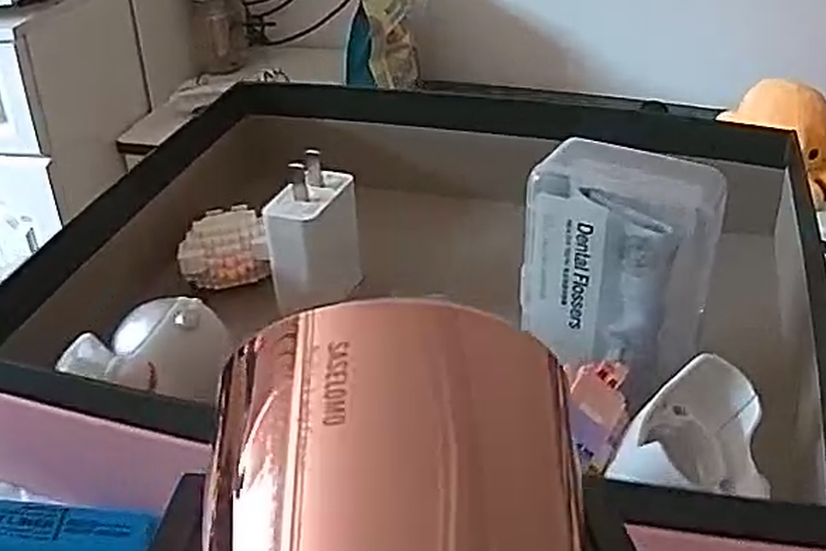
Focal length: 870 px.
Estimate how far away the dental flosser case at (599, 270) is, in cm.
27.0
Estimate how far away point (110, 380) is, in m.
0.256
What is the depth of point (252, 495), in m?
0.090
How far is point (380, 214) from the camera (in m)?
0.421
